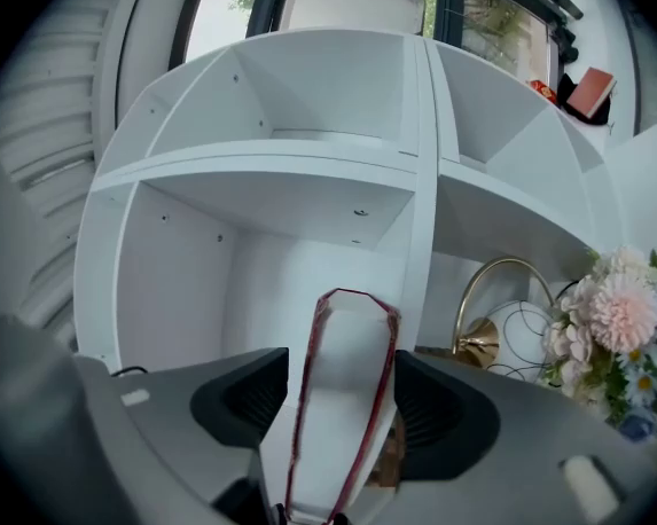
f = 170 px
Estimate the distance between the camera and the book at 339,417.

8.8 centimeters

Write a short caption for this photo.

Gripper in front of white shelves

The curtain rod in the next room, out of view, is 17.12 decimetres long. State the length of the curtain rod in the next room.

The curtain rod in the next room is 17.12 decimetres long.

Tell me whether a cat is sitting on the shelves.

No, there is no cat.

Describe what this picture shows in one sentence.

A wide-angle view from a gripper shows a clear item with dark red edges between its two black fingertips, in front of a white shelving unit with flowers and a gold-coloured curved object on the right.

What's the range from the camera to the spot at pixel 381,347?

9.2 centimeters

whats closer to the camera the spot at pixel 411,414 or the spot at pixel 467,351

The spot at pixel 411,414

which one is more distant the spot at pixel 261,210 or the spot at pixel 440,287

The spot at pixel 440,287

